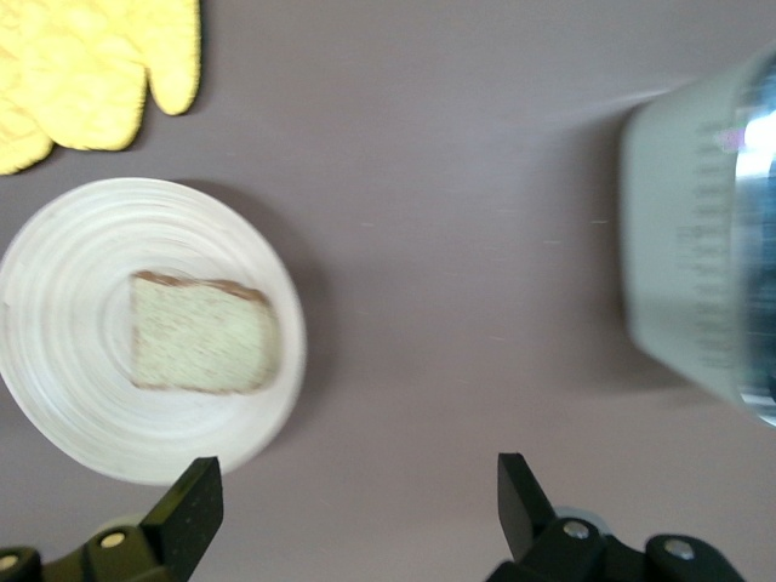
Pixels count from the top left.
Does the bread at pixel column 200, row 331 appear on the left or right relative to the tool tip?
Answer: left
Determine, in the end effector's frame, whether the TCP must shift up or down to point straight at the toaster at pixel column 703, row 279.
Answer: up
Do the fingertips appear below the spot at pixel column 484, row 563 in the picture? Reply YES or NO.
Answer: NO
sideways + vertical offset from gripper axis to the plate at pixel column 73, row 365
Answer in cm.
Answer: left 31.0 cm, then down 5.0 cm
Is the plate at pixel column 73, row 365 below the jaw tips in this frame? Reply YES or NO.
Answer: NO
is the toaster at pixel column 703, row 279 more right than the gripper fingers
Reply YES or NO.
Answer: YES
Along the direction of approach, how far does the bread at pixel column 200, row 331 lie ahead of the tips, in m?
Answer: 0.299 m
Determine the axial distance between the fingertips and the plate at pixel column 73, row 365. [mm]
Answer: 309 mm
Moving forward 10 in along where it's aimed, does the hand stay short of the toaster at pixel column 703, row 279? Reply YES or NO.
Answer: NO
